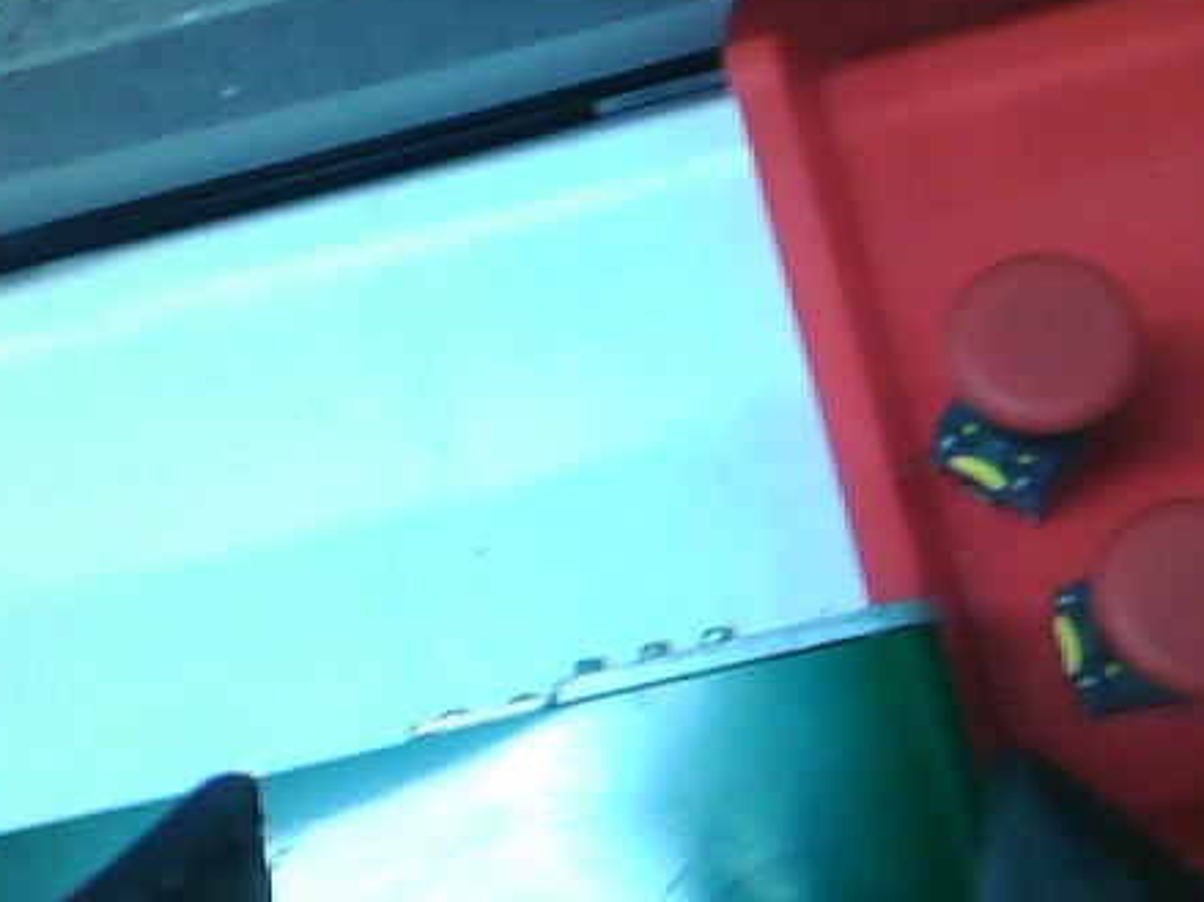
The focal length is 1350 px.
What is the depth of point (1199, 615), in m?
0.248
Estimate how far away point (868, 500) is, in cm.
31.3
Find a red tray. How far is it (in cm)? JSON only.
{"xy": [1145, 130], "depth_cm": 35.5}
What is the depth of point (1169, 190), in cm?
35.0
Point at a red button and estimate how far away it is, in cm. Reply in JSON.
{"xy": [1046, 338], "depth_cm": 26.8}
